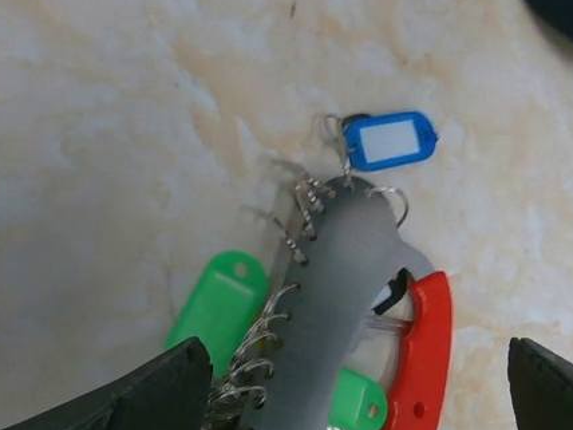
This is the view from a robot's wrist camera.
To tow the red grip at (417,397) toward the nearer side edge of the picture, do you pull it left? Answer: no
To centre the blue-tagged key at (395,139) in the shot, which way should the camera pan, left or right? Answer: right
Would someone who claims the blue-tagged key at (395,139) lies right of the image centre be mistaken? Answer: no
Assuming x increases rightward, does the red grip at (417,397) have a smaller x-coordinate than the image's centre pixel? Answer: no
